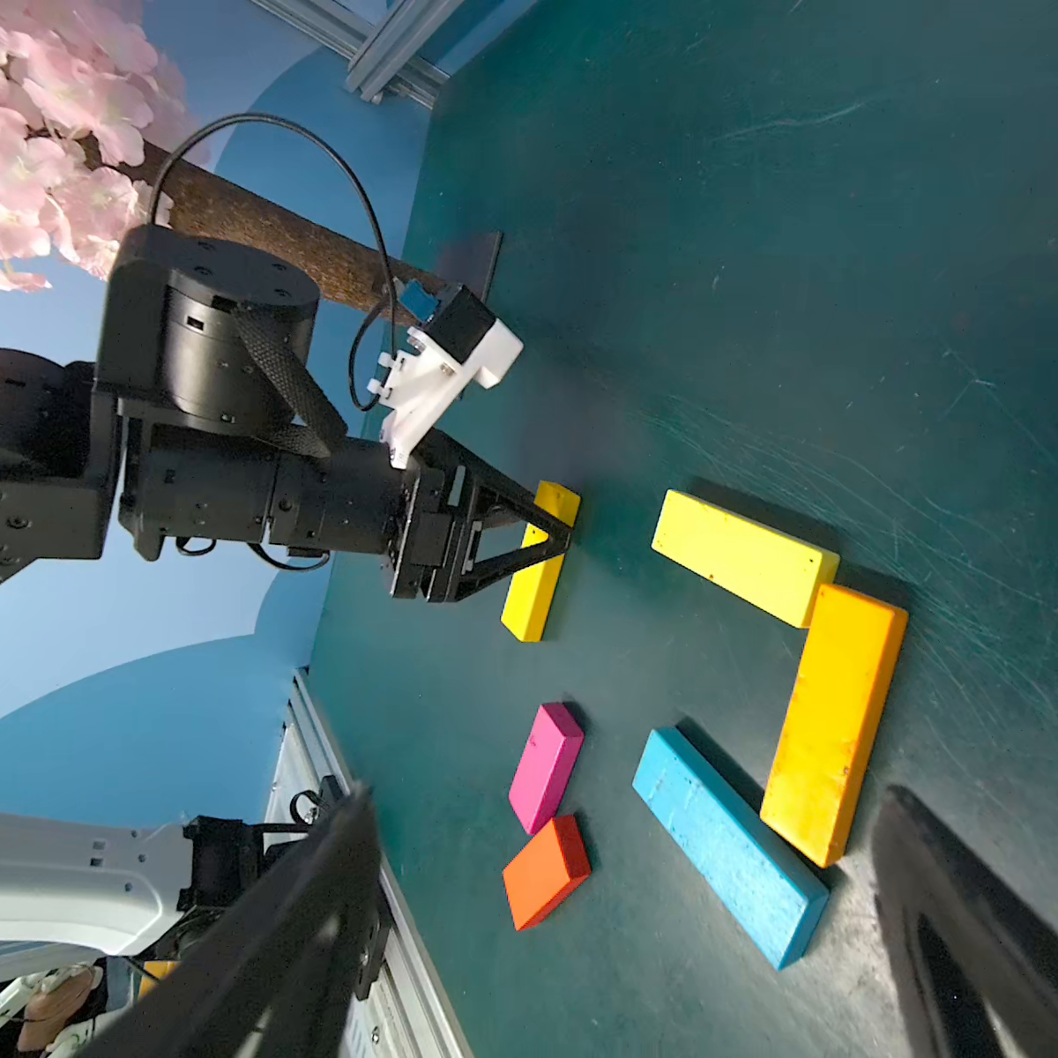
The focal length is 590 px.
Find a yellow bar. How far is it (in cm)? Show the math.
Position in the image: (850, 655)
Opposite edges: (796, 848), (866, 597)
Size in pixels = sqrt((866 - 796)^2 + (848 - 597)^2) = 261 px
Physical size: about 8.9 cm
Distance from the camera = focal length * physical size / size in pixels = 590 * 8.9 / 261 = 20.1 cm
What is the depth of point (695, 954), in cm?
25.3
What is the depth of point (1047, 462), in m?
0.184
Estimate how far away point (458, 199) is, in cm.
60.7
